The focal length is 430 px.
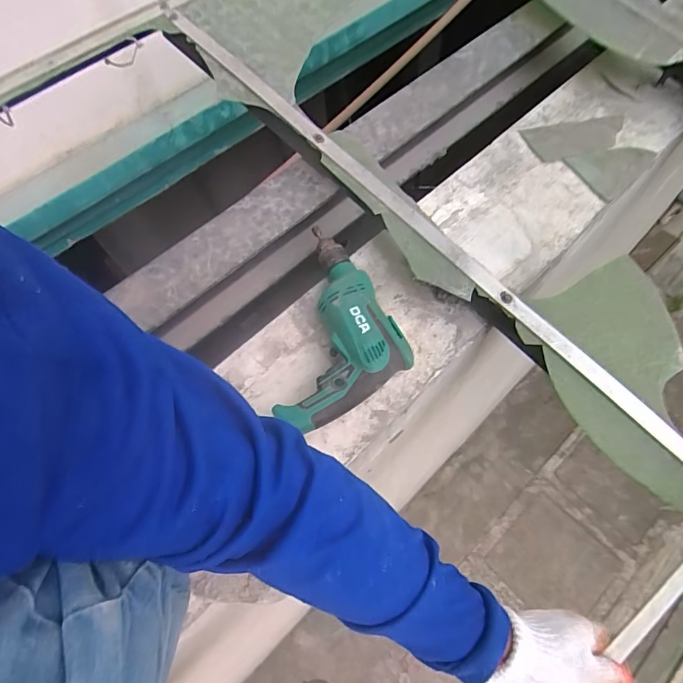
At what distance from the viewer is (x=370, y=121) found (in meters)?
0.766

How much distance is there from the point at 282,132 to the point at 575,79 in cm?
58.1

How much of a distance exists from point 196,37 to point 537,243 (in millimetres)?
676

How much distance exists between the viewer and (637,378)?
1.759 feet

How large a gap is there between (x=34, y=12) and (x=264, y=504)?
1.605 meters

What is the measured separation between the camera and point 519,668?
12.48 inches

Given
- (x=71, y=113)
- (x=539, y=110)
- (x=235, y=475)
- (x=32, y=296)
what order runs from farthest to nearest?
(x=71, y=113)
(x=539, y=110)
(x=235, y=475)
(x=32, y=296)

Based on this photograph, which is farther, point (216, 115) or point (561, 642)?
point (216, 115)

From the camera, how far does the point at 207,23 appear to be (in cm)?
79.4

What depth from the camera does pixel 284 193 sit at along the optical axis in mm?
705

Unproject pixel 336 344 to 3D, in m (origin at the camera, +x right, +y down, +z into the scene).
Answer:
(-0.006, 0.004, 0.570)

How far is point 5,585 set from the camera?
0.171m

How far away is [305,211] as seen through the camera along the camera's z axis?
2.230ft

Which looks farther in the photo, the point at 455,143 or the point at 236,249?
the point at 455,143

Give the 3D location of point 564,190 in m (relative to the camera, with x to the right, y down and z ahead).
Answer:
(0.371, -0.251, 0.722)

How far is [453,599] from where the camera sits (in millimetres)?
316

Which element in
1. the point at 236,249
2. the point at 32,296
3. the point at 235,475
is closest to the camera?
the point at 32,296

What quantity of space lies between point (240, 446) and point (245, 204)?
53.7 cm

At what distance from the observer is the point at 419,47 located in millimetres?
1318

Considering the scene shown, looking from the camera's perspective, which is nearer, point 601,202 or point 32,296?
point 32,296

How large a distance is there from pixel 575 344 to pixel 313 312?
0.356 m

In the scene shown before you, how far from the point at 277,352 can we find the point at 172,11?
673 mm

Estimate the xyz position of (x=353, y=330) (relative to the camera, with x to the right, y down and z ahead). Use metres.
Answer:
(0.016, -0.015, 0.571)
